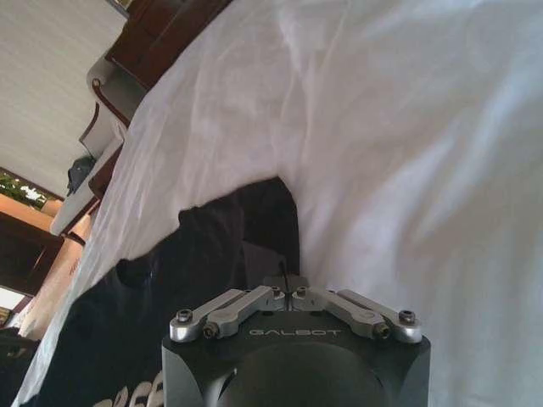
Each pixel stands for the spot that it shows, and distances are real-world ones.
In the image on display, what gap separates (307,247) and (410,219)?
0.306 ft

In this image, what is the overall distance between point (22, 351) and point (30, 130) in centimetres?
219.1

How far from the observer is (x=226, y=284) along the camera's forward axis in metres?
0.341

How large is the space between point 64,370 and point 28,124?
12.670 feet

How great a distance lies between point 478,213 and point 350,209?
99 millimetres

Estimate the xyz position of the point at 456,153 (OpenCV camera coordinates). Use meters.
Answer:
(0.130, -0.036, 0.227)

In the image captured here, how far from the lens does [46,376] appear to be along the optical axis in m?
0.453

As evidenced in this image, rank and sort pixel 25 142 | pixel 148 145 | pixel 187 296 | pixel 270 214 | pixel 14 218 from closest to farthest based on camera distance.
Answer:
1. pixel 270 214
2. pixel 187 296
3. pixel 148 145
4. pixel 25 142
5. pixel 14 218

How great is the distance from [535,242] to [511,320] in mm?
42

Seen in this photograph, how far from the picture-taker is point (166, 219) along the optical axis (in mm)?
530

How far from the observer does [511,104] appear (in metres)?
0.215

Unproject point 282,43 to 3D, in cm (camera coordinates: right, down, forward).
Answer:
(2.5, -27.5, 55.9)

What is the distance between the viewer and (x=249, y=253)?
333 millimetres

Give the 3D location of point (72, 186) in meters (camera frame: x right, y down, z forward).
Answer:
(-2.110, -0.209, 3.568)

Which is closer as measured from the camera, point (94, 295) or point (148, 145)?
point (94, 295)

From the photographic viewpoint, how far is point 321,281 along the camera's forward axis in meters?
0.264

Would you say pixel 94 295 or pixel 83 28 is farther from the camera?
pixel 83 28

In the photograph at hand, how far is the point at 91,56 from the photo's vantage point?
119.55 inches

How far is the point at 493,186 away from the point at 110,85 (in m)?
3.020

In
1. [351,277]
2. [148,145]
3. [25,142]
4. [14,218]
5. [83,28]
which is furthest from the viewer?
[14,218]

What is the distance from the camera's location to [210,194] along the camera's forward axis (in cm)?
46.3

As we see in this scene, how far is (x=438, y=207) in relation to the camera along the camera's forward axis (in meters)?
0.220

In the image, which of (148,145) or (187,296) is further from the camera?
(148,145)
